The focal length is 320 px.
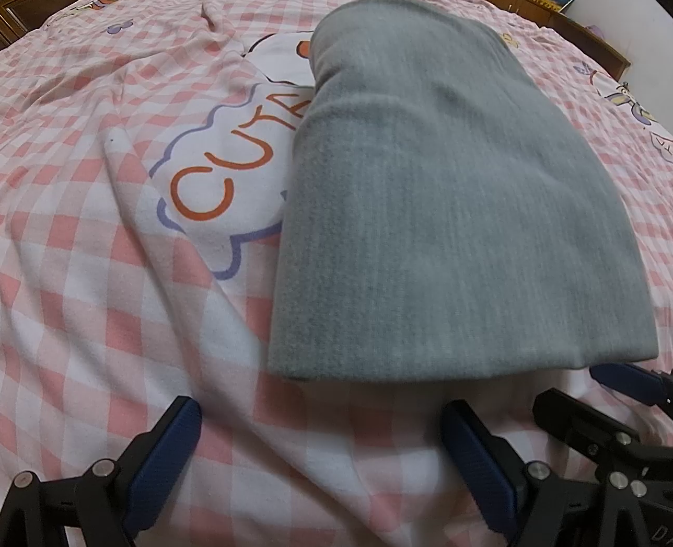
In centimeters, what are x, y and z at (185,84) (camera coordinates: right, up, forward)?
(-10.8, 14.4, 19.0)

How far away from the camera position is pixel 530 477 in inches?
2.30

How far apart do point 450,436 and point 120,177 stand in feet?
0.530

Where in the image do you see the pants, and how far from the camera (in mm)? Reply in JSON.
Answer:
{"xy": [443, 207], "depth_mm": 90}

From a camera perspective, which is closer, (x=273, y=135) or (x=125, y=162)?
(x=125, y=162)

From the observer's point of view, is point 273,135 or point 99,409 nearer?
point 99,409

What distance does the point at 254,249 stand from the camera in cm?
11.0

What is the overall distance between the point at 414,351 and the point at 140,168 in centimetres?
12.4

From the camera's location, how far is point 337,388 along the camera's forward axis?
9.6 cm

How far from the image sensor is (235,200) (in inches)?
4.56

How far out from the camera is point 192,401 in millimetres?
89

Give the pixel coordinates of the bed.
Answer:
[46,249]

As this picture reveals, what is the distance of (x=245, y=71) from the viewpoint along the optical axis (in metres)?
0.193

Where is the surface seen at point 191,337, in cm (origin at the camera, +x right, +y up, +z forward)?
(-4.5, -1.9, 9.1)

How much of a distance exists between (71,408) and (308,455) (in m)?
0.092

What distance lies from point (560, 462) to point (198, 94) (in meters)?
0.281

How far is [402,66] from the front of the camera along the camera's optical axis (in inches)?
4.18

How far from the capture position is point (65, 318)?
9.1cm

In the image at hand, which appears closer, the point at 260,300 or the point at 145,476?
the point at 145,476
